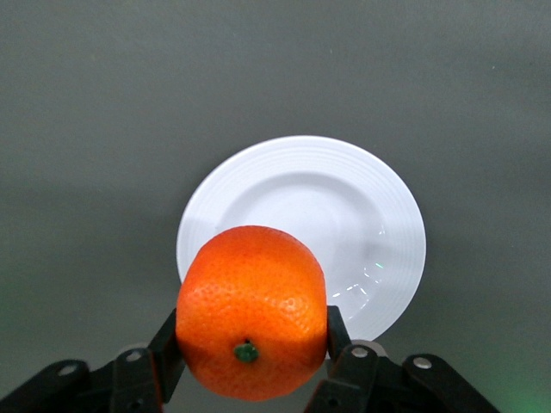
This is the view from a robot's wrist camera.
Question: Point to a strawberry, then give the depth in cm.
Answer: Not in the image

